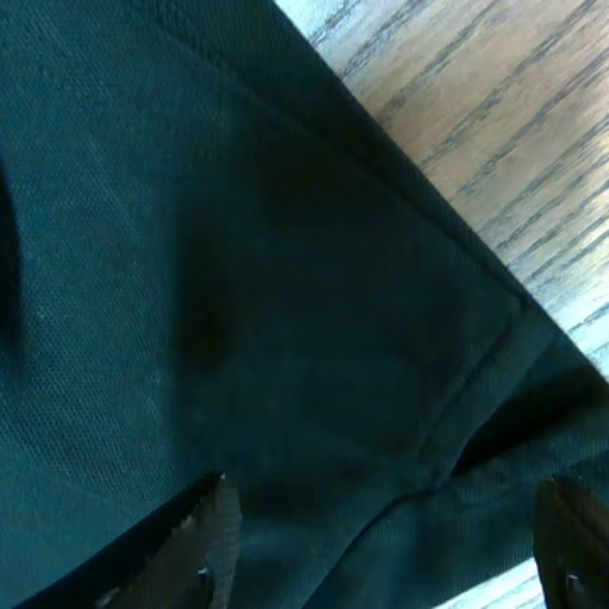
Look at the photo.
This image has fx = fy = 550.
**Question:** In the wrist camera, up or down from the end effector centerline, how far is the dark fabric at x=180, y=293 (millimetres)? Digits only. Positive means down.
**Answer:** -25

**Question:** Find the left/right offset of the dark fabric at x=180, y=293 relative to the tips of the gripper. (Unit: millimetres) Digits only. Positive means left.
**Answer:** 43

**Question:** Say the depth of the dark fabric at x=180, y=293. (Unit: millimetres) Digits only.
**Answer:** 116

